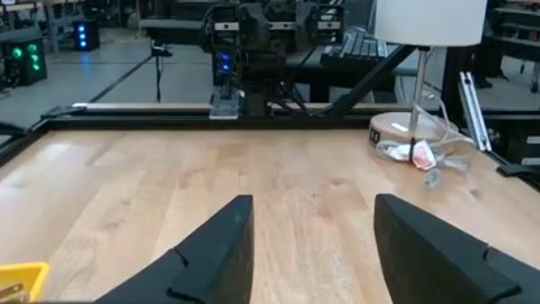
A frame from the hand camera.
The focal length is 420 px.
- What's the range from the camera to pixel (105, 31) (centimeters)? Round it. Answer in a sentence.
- Measured from the camera, pixel (105, 31) is 587 centimeters away.
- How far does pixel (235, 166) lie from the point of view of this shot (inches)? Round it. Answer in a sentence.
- Pixel (235, 166) lies at roughly 24 inches from the camera.
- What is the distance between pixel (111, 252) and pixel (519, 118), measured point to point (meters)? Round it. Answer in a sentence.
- The straight-line distance between pixel (111, 252) and pixel (519, 118) is 0.73 meters.
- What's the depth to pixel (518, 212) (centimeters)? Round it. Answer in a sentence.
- Pixel (518, 212) has a depth from the camera of 49 centimeters.
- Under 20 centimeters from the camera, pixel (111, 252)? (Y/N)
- N
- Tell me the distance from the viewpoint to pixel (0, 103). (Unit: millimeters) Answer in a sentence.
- In camera coordinates, pixel (0, 103) has a depth of 3690 millimeters.
